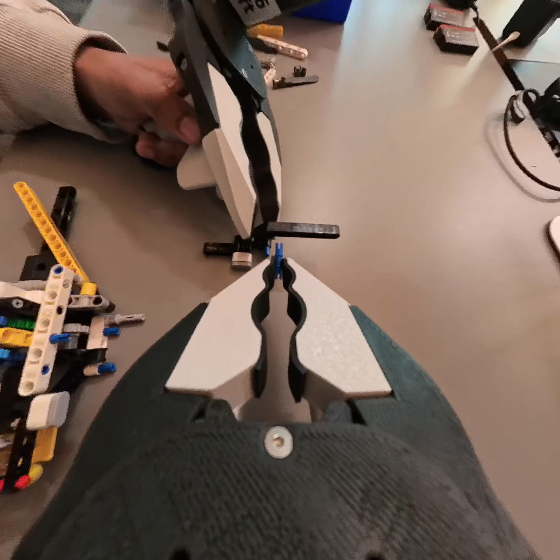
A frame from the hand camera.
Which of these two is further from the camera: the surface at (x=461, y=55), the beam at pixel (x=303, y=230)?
surface at (x=461, y=55)
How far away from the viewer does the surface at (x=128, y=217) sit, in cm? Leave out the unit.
20
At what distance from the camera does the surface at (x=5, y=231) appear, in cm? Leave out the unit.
19
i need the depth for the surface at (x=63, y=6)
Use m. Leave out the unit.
0.32
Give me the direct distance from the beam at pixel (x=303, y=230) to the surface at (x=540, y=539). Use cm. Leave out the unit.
24
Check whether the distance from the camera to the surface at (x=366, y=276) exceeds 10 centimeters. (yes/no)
yes
